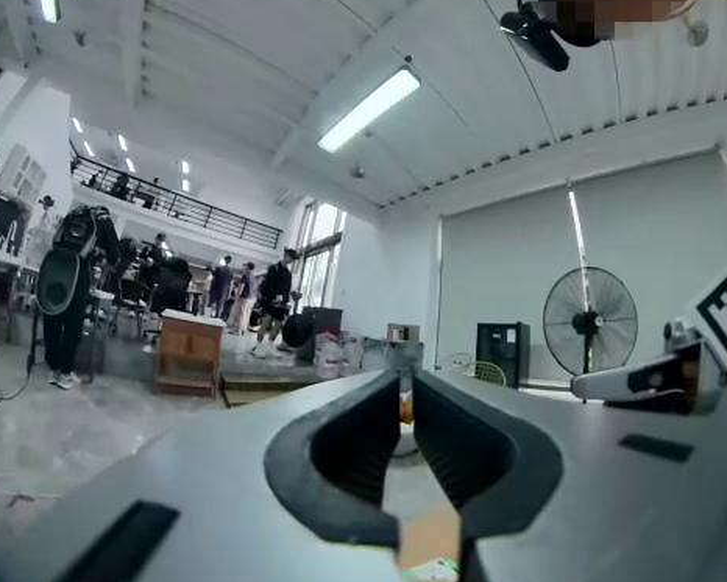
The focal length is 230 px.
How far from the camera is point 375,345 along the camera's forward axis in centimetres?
267.7

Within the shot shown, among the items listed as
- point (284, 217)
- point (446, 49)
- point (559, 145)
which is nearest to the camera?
point (446, 49)

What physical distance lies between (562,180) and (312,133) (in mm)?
2802

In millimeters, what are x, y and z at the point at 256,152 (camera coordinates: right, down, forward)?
(-1411, -1681, 2585)

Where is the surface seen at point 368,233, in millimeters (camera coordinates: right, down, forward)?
(83, -1017, 4075)

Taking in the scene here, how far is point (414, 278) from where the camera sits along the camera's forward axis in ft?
10.11

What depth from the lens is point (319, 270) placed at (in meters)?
5.81

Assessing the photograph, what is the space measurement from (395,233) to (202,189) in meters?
5.19

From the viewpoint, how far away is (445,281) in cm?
291.7

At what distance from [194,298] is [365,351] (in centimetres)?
237.3

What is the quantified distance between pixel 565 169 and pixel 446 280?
1.93 metres

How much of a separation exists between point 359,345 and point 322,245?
3.27 metres

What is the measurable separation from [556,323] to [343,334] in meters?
2.74

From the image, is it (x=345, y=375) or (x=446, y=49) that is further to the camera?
(x=345, y=375)

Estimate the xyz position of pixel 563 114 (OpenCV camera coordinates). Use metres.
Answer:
(1.760, -1.555, 1.253)

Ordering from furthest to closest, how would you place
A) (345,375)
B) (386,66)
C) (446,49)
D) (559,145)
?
(345,375) → (559,145) → (386,66) → (446,49)

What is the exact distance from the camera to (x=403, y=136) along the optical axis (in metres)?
2.10

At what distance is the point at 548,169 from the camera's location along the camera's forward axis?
176.7 cm

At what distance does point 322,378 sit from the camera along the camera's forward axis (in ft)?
9.61

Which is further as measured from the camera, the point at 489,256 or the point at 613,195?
the point at 489,256

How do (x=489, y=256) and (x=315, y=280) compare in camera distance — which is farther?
(x=315, y=280)

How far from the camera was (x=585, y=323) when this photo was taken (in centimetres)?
118.1

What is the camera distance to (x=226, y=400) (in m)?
2.05
